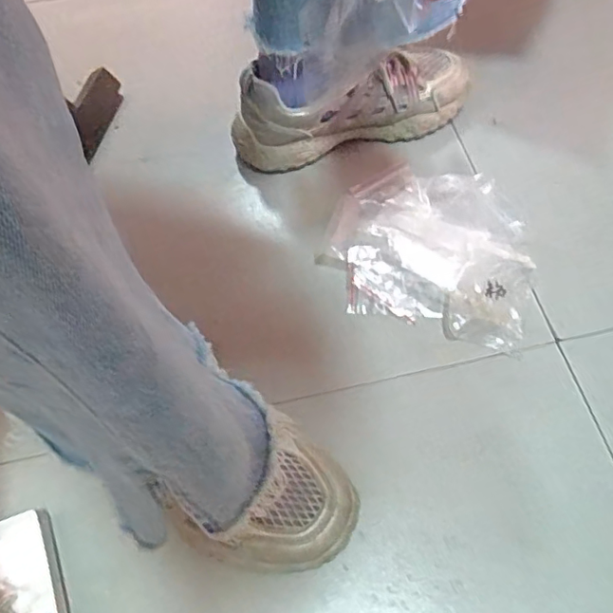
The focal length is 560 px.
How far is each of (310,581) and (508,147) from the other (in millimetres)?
476

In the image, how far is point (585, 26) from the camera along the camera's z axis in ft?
2.183

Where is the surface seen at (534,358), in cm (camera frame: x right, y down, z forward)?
(19.0, 4.3, 46.3)

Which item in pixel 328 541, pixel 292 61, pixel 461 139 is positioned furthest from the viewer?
pixel 461 139

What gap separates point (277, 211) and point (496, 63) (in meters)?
0.310

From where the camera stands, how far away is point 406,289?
1.574 ft

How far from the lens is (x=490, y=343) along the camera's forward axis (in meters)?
0.464

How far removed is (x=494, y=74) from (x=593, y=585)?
1.669ft

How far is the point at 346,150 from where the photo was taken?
0.547 meters

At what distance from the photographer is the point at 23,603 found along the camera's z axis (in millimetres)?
377

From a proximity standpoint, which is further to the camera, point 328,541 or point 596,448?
point 596,448

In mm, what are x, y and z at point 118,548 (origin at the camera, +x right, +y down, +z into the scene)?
(-135, 173, 397)

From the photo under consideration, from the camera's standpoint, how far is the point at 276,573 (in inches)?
15.20

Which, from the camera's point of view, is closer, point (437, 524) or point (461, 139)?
point (437, 524)

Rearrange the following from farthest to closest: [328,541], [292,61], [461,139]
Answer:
[461,139] → [292,61] → [328,541]

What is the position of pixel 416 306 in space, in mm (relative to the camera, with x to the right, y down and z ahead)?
(94, 0, 479)

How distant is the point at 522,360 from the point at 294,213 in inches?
9.64

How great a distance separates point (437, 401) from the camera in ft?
1.486

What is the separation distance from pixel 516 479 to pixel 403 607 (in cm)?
12.6

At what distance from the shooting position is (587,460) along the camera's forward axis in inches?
16.74

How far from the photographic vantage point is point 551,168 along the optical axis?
61.5 centimetres

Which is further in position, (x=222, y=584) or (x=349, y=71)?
(x=349, y=71)

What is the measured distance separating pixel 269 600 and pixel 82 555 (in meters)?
0.137
